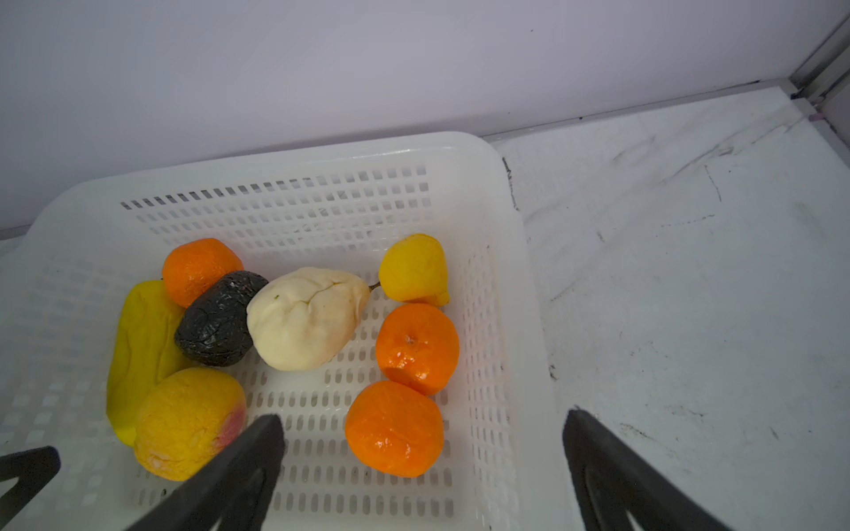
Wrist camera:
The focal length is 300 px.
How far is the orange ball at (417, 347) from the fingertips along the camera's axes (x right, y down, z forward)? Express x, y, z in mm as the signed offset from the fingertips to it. (-1, 6, 104)
